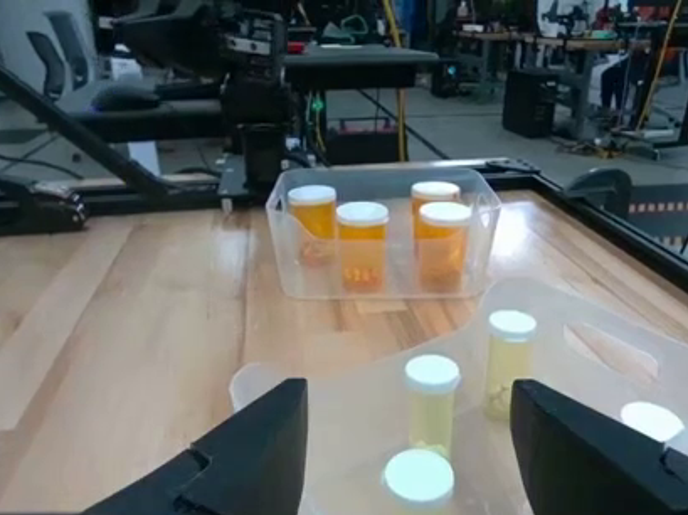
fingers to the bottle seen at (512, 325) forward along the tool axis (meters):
0.197
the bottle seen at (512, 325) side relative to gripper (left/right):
right
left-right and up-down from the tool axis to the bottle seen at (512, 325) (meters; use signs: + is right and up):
(0.076, -0.066)
